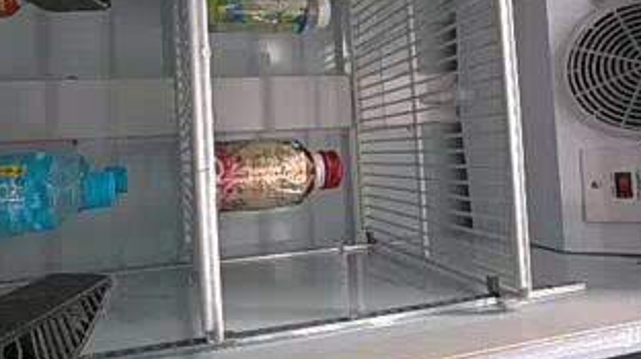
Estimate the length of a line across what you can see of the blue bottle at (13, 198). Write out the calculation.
Physical size ~ 6.0 cm
Opposite edges: (10, 157), (16, 234)
Size in the image = sqrt((16 - 10)**2 + (234 - 157)**2) = 77 px
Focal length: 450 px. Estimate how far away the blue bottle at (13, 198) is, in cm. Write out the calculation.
Depth = focal length * physical size / size in the image = 450 * 6.0 / 77 = 35.1 cm
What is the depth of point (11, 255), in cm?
61.7
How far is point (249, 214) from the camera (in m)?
0.700
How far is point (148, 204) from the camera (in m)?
0.670
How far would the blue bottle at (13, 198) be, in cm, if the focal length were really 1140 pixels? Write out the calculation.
Depth = focal length * physical size / size in the image = 1140 * 6.0 / 77 = 88.8 cm
